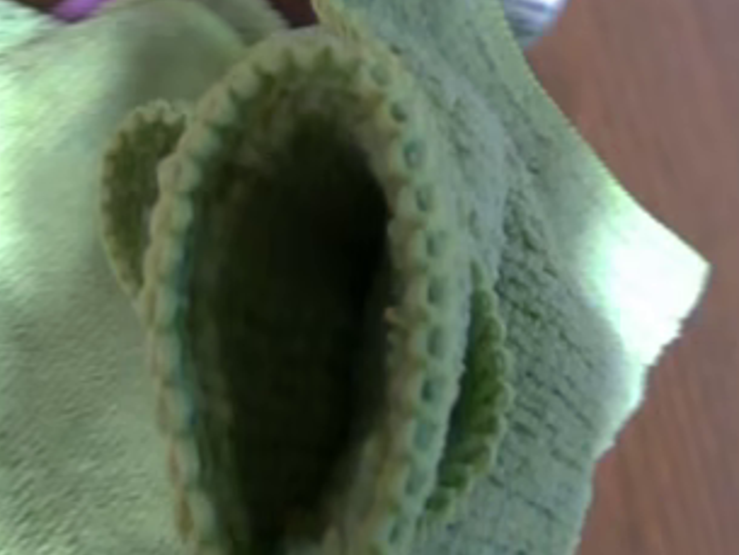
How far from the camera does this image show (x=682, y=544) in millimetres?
397

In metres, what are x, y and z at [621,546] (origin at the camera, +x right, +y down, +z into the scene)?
(0.110, 0.119, 0.369)

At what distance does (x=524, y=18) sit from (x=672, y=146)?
0.10m

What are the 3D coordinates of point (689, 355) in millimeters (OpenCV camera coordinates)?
(143, 34, 375)

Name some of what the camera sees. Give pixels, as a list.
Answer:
- cloth (296,289)

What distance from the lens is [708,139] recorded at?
358 millimetres

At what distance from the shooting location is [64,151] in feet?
0.53

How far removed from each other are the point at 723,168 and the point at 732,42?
55 mm

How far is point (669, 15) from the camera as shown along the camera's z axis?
33.1 cm

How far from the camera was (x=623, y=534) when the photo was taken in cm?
36.9

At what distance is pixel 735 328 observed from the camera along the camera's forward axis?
39.4 cm

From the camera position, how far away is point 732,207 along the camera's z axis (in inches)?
14.84

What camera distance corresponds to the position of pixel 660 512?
382mm

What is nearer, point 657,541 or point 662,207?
point 662,207

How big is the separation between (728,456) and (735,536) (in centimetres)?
4.6

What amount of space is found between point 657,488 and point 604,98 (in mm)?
181
